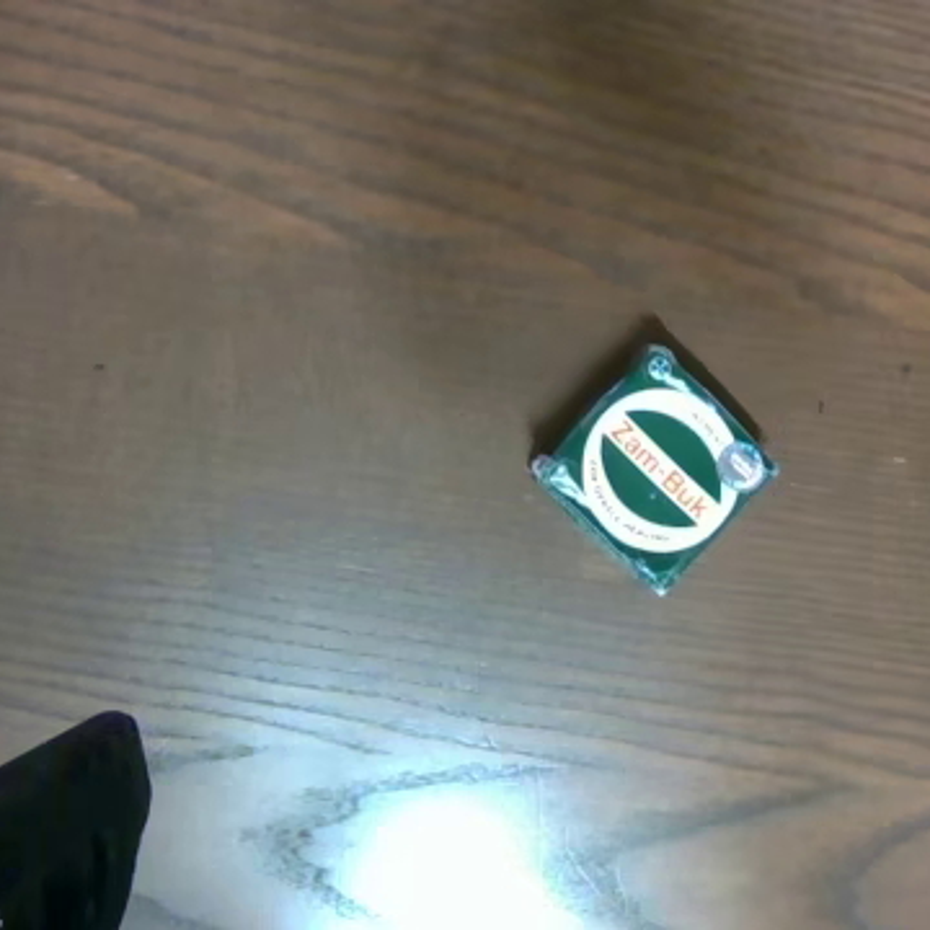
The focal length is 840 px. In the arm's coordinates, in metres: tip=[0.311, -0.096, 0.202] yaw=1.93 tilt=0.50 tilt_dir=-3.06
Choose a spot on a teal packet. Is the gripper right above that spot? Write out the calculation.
Teal packet: pixel (660, 466)
Spot straight below the gripper: (460, 571)
Gap right in the image ≈ 0.067 m
Gap up in the image ≈ 0.039 m
Image right, in the arm's axes = (cos(yaw), sin(yaw)) = (cos(1.93), sin(1.93)) = (-0.352, 0.936)
Image up, in the arm's axes = (-sin(yaw), cos(yaw)) = (-0.936, -0.352)
Move = gap right × image right + gap up × image up = 0.067 × (-0.352, 0.936) + 0.039 × (-0.936, -0.352) = (-0.060, 0.049) m
New position = tip + move = (0.311, -0.096) + (-0.060, 0.049) = (0.251, -0.047) m
Length of the move = √((-0.060)² + 0.049²) = 0.077 m
Lined up (within 0.02 m)? 0.077 ≥ 0.02, so no
